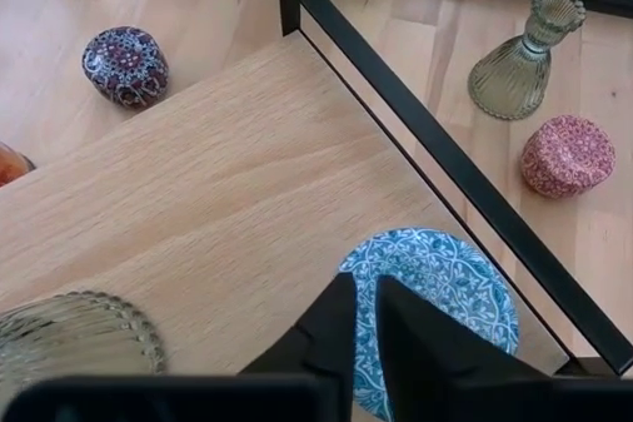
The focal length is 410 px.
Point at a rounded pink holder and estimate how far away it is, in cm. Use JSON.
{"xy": [568, 158], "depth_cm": 31.3}
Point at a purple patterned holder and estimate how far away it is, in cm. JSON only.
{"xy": [126, 65], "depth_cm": 33.0}
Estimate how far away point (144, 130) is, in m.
0.19
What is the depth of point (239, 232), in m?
0.17
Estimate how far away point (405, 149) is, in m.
0.19
